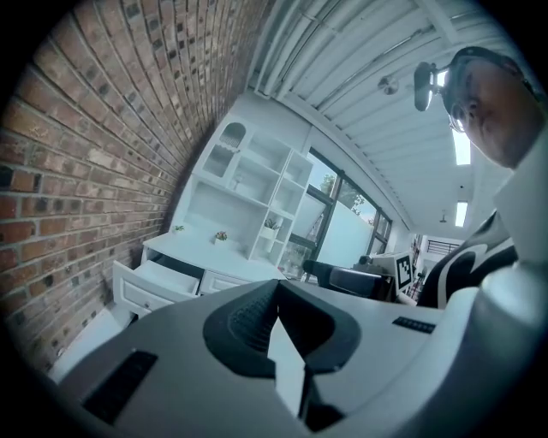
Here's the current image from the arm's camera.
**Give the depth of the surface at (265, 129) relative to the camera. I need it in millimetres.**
Around 1410 millimetres.

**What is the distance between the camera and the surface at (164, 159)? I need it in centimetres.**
Somewhere near 62.1 centimetres.

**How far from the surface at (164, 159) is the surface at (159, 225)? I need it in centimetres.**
Approximately 58.0 centimetres.

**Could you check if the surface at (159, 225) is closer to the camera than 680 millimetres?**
no

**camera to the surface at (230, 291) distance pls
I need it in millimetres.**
Estimated at 82 millimetres.

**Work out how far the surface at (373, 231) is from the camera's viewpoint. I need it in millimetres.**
Around 2878 millimetres.

